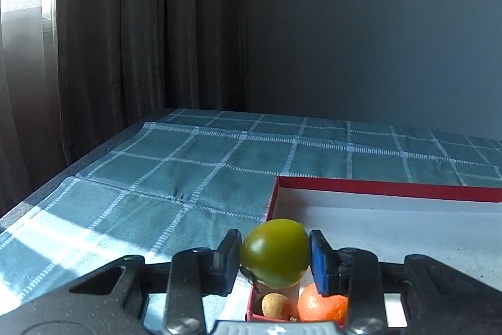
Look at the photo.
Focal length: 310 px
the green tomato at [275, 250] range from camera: 0.123 metres
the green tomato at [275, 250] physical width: 0.028 metres
